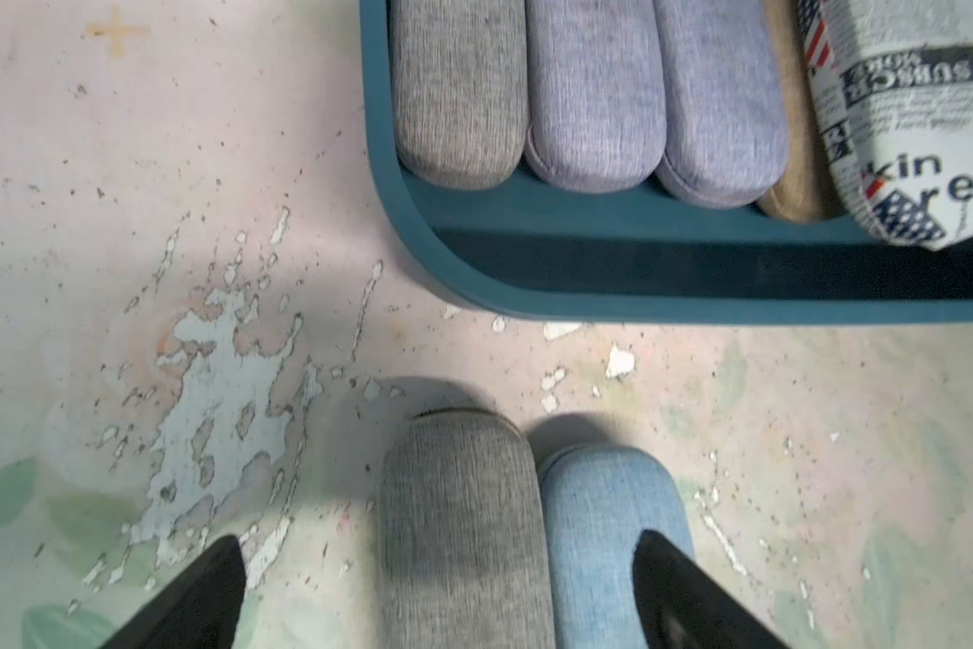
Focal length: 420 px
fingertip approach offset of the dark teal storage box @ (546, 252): 124 mm
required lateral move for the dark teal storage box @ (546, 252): Right
